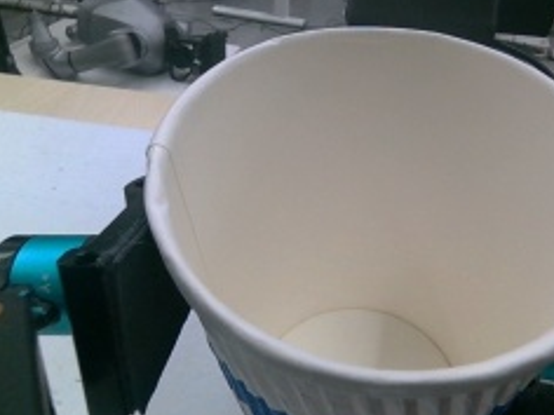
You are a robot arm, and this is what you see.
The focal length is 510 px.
### Report the depth value at the point at column 205, row 364. (Unit: mm) Tell me briefly.
308mm.

### Tell me which of the point at column 120, row 69 and the point at column 26, row 172 sits nearer to the lens. Tell me briefly.
Closer: the point at column 26, row 172

### Is it the point at column 376, row 399 or the point at column 123, row 43 that's closer to the camera? Tell me briefly.
The point at column 376, row 399 is in front.

### Let me know the depth of the point at column 144, row 26. (Unit: mm) Tell me briefly.
Its depth is about 1873mm.

### Need depth of the point at column 367, row 3 from the camera. (Unit: mm) Tell me briefly.
Somewhere near 134mm.

### Distance of the point at column 144, row 26 relative to the point at column 205, row 364, in mm? Tell me briefly.
roughly 1787mm

